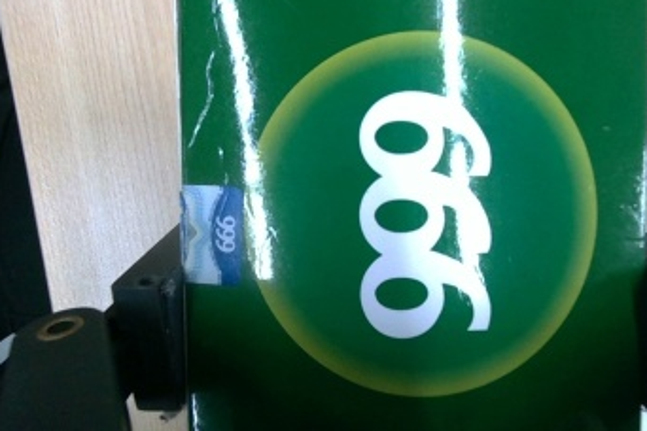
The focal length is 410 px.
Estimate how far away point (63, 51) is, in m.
0.163
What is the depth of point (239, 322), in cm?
5.8
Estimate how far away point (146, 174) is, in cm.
16.6
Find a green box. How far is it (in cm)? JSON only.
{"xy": [413, 110], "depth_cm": 5.6}
